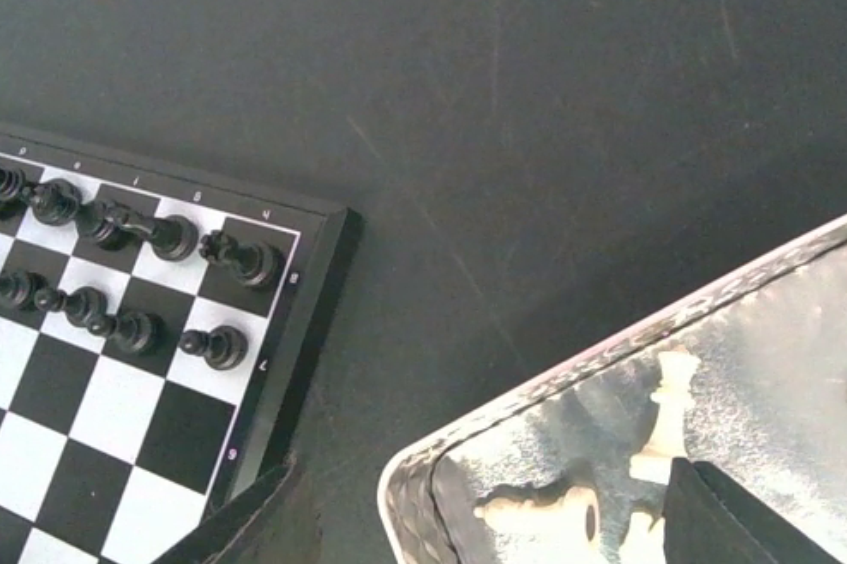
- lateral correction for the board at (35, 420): left
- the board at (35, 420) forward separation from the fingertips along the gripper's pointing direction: 12.5 cm
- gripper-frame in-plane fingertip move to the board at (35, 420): left: 16.9 cm and down: 8.9 cm
